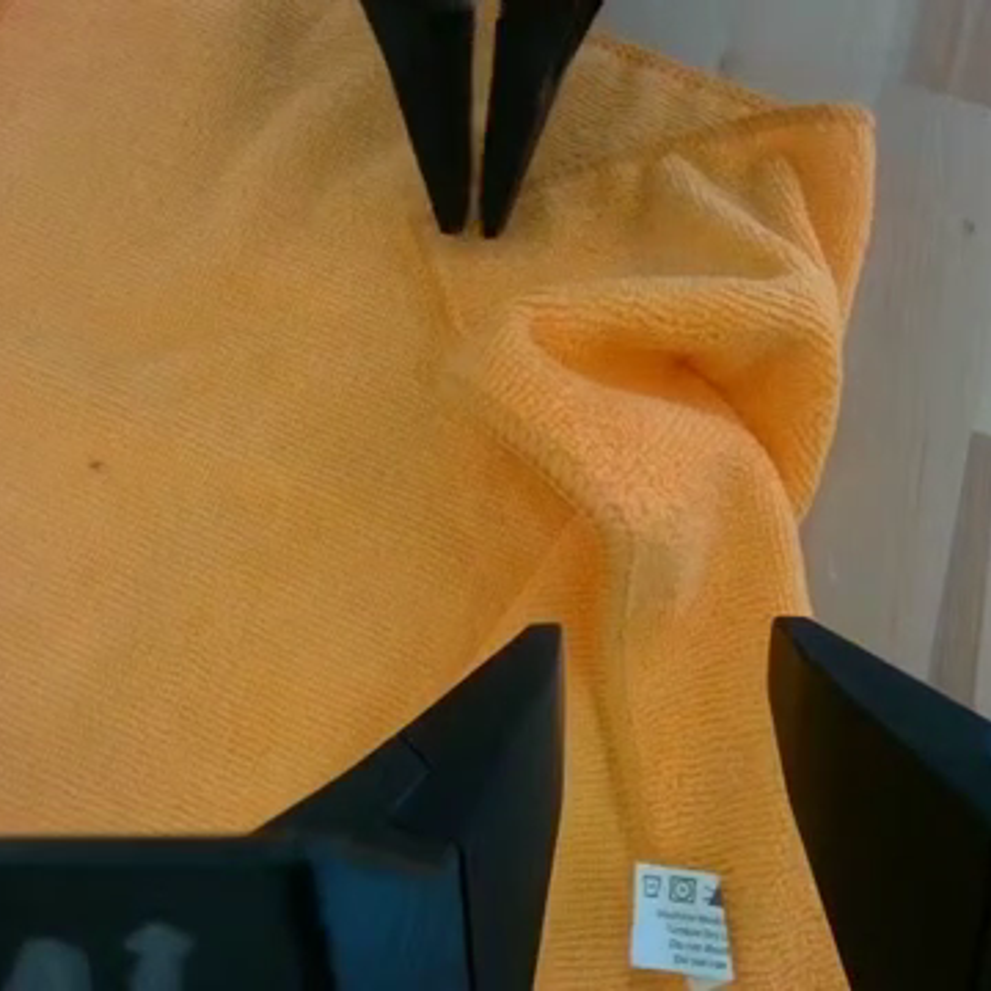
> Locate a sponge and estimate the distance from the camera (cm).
no sponge in view
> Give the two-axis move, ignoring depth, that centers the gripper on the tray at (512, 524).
no tray visible
